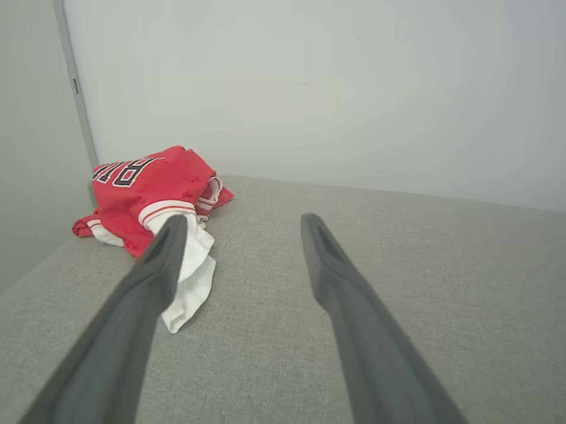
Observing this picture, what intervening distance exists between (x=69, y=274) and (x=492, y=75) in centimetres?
76.7

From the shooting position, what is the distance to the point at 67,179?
707 millimetres

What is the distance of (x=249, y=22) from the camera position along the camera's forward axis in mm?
581

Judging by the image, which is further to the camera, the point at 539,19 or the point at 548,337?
the point at 539,19

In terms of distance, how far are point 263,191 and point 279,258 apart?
0.18 meters

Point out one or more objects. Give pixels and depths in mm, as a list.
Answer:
- garment (144, 194): 324 mm

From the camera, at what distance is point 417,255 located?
13.56 inches

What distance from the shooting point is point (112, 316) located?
2.48 inches

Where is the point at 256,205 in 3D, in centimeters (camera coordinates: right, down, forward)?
(-4.1, -1.0, 43.8)

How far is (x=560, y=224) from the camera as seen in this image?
435mm

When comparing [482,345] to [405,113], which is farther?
[405,113]

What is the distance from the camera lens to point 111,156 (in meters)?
0.79

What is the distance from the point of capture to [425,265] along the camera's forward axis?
0.33 meters

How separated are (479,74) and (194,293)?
0.65 meters

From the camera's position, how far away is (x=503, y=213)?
0.46 metres

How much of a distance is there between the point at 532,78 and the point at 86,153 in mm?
1045

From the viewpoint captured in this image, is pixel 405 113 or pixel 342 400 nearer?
pixel 342 400

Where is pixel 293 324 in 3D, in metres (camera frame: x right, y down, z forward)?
(0.009, 0.098, 0.257)
